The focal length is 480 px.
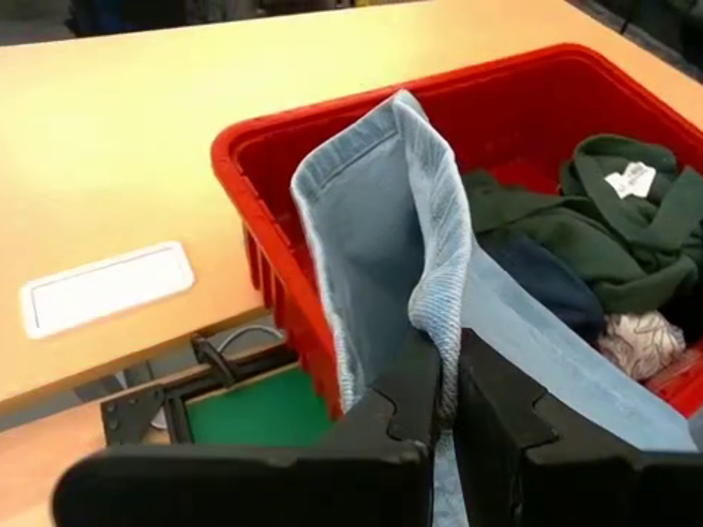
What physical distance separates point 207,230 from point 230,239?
0.04m

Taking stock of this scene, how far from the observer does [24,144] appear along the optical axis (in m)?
0.78

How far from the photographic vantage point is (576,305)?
543 millimetres

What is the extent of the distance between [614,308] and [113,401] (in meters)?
0.58

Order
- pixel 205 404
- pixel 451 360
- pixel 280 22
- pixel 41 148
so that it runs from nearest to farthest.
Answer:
1. pixel 451 360
2. pixel 205 404
3. pixel 41 148
4. pixel 280 22

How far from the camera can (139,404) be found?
527 mm

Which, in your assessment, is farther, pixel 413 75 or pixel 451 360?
pixel 413 75

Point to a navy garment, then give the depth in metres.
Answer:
(555,286), 0.551 metres

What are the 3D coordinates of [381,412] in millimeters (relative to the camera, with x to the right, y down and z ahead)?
(4, 21, 66)

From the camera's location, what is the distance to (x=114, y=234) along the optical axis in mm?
674

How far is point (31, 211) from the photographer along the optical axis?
2.274 feet

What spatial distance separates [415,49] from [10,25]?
2334mm

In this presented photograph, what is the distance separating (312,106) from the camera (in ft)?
1.76

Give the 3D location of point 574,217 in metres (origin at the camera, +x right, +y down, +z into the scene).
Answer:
(0.285, -0.059, 0.586)

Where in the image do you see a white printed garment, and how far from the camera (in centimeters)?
(639, 344), 52.7 centimeters

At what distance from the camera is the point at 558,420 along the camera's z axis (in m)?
0.06

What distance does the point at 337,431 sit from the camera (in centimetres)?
6.2

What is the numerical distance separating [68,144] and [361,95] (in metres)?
0.52

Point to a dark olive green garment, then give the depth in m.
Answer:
(614, 220), 0.566 m

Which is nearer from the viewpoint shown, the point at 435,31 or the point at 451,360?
the point at 451,360

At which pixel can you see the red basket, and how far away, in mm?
[262, 161], 512 mm
